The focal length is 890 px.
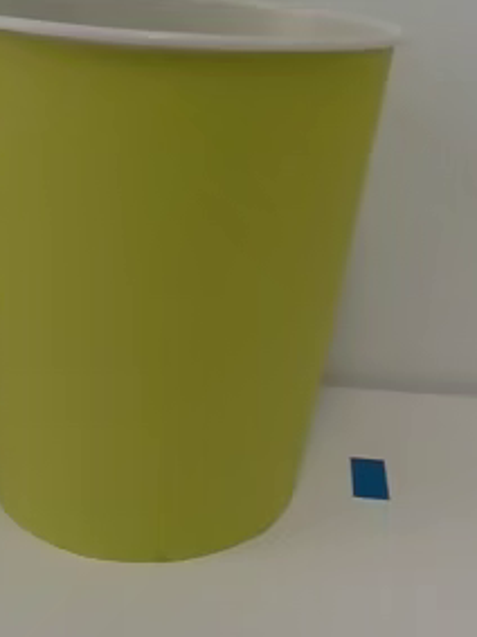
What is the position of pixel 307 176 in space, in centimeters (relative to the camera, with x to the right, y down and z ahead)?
(2.5, -5.2, 32.5)

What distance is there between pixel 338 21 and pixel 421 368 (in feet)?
0.759

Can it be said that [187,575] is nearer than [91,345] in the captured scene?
No

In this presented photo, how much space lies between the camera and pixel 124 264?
324 millimetres

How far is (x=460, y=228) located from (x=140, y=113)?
27.7cm

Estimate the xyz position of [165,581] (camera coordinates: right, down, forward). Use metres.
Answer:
(-0.031, 0.114, 0.385)

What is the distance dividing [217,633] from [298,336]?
0.125 meters

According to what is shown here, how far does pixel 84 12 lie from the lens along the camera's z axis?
43.8cm

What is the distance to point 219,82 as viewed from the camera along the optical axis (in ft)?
0.950

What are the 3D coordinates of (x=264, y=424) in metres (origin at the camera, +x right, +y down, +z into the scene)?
(0.011, 0.045, 0.382)

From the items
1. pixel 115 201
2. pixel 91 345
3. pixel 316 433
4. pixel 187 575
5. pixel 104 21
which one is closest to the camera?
pixel 115 201

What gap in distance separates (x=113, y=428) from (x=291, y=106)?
14.8 cm

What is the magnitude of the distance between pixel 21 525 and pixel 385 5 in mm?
320

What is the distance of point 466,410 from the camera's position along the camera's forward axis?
54.6 cm

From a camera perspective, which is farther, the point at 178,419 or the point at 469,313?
the point at 469,313

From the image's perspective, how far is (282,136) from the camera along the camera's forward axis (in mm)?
309

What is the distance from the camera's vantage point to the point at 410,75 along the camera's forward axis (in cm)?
47.7

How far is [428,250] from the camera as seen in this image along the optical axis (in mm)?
523

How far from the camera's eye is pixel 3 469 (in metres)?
0.410

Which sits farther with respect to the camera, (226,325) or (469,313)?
(469,313)

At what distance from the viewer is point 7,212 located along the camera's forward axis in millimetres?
328

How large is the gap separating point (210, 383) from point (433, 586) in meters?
0.141

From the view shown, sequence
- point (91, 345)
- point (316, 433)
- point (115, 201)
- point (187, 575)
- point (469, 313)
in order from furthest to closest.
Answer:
point (469, 313) → point (316, 433) → point (187, 575) → point (91, 345) → point (115, 201)
